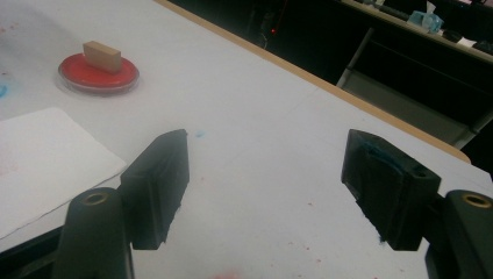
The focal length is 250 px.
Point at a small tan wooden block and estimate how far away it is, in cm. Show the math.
Position in the image: (104, 56)
Edges: (97, 68), (106, 46)
Apparent size = √((106 - 97)² + (68 - 46)²) = 24 px
Actual size ≈ 2.5 cm
Depth = focal length · actual size / apparent size = 250 · 2.5 / 24 = 26.0 cm
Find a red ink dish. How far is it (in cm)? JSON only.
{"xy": [87, 79], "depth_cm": 26.1}
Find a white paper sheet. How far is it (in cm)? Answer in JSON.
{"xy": [55, 162], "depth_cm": 19.4}
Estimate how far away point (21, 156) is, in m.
0.190
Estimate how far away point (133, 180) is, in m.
0.067
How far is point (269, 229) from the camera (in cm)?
20.1
